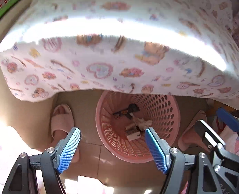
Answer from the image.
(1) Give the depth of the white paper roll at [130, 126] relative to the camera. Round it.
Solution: 46 cm.
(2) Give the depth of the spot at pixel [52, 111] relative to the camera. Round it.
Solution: 42 cm.
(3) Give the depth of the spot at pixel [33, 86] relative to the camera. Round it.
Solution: 18 cm.
